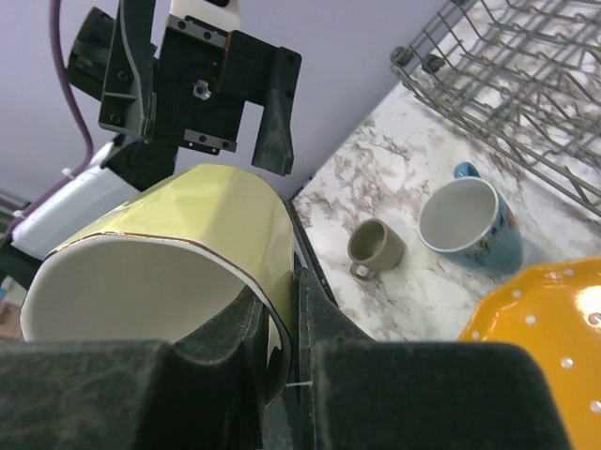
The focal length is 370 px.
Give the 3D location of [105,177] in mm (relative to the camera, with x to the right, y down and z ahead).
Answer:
(-214, -54, 396)

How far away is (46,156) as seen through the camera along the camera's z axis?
671 millimetres

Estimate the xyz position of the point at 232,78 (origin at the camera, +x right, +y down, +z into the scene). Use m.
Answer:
(-0.057, -0.121, 0.297)

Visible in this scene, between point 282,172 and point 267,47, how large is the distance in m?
0.124

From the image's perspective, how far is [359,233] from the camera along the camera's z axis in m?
0.528

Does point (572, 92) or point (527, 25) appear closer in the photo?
point (572, 92)

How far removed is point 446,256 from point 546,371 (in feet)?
0.397

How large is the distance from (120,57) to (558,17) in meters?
0.547

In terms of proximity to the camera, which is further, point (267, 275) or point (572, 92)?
point (572, 92)

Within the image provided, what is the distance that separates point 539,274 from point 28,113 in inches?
30.87

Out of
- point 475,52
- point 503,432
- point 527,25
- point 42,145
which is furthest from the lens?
point 42,145

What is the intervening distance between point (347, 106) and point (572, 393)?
62.5 cm

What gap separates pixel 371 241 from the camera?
0.536 m

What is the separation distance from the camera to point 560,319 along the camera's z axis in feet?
0.983

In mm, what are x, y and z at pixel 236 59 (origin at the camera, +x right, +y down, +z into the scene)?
(-54, -135, 294)

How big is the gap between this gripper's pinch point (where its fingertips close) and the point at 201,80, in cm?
21.8

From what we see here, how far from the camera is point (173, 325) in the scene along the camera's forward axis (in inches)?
6.04

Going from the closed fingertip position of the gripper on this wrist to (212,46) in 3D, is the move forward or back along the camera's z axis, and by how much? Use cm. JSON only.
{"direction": "forward", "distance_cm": 14.3}

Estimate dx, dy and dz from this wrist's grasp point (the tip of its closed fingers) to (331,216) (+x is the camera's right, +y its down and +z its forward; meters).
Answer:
(0.056, -0.041, 0.525)

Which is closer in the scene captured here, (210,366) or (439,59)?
(210,366)

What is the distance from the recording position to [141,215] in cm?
10.7

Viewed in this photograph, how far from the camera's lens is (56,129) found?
65.0cm

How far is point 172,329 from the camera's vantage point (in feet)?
0.503

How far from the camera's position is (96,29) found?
305 millimetres

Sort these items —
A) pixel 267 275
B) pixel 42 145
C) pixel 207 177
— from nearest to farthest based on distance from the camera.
pixel 267 275, pixel 207 177, pixel 42 145

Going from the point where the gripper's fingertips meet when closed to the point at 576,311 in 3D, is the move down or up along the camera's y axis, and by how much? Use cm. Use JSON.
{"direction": "down", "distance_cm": 4.9}

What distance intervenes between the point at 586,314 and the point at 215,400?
0.337 metres
